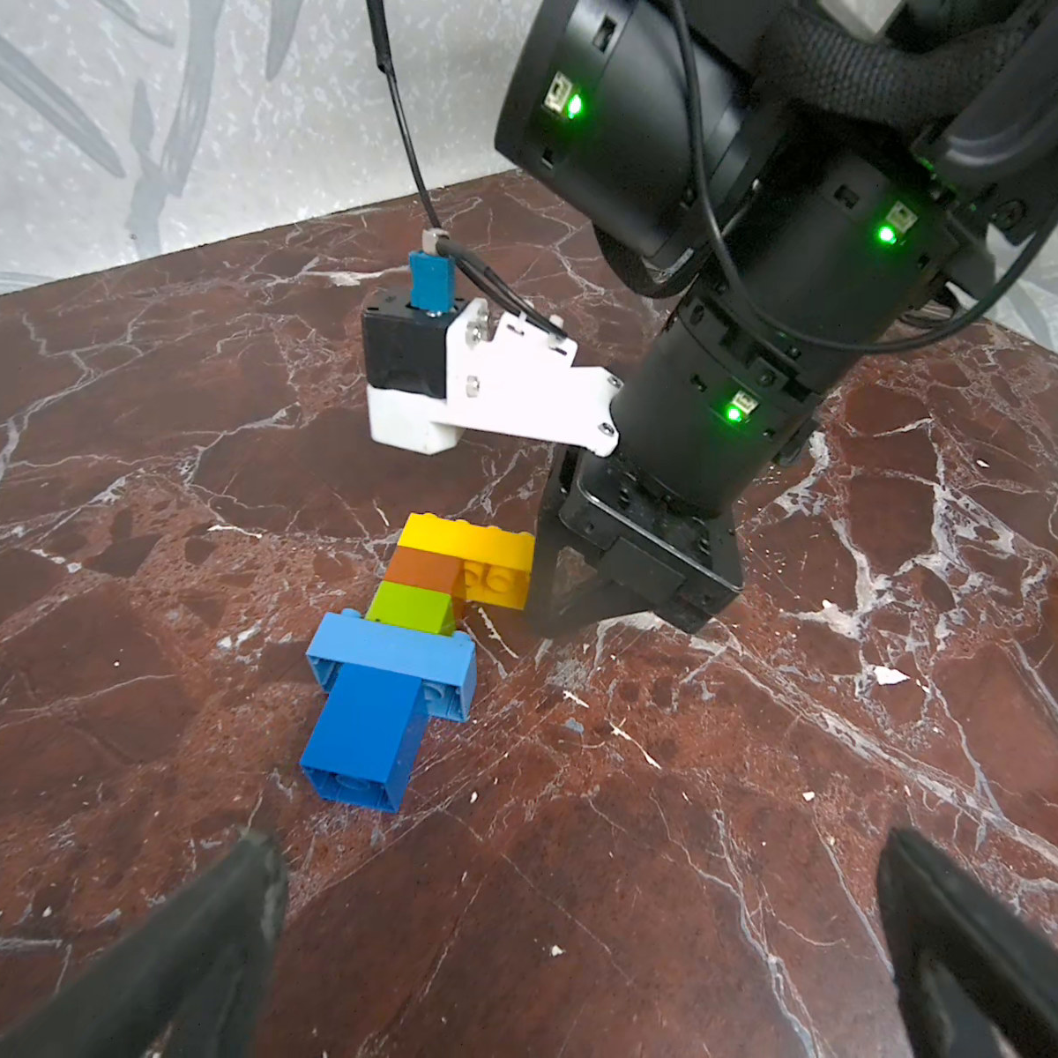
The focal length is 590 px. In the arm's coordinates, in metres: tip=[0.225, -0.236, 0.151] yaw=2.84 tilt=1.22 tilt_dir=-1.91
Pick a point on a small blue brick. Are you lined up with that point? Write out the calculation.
Small blue brick: pixel (350, 641)
Spot straight below the gripper: (538, 995)
Gap right in the image: about -0.082 m
Gap up in the image: about 0.102 m
Image right, in the arm's axes = (cos(yaw), sin(yaw)) = (cos(2.84), sin(2.84)) = (-0.955, 0.297)
Image up, in the arm's axes = (-sin(yaw), cos(yaw)) = (-0.297, -0.955)
Move = gap right * image right + gap up * image up = -0.082 * (-0.955, 0.297) + 0.102 * (-0.297, -0.955) = (0.048, -0.122) m
Target = tip + move = (0.225, -0.236) + (0.048, -0.122) = (0.273, -0.358) m
Distance to move = sqrt(0.048^2 + (-0.122)^2) = 0.131 m
Lined up (within 0.02 m)? 0.131 >= 0.02, so no
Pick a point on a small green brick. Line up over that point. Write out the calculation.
Small green brick: pixel (415, 607)
Spot straight below the gripper: (538, 995)
Gap right in the image: about -0.060 m
Gap up in the image: about 0.121 m
Image right, in the arm's axes = (cos(yaw), sin(yaw)) = (cos(2.84), sin(2.84)) = (-0.955, 0.297)
Image up, in the arm's axes = (-sin(yaw), cos(yaw)) = (-0.297, -0.955)
Move = gap right * image right + gap up * image up = -0.060 * (-0.955, 0.297) + 0.121 * (-0.297, -0.955) = (0.021, -0.133) m
Target = tip + move = (0.225, -0.236) + (0.021, -0.133) = (0.246, -0.369) m
Distance to move = sqrt(0.021^2 + (-0.133)^2) = 0.135 m
Lined up to begin with (within 0.02 m)? 0.135 >= 0.02, so no
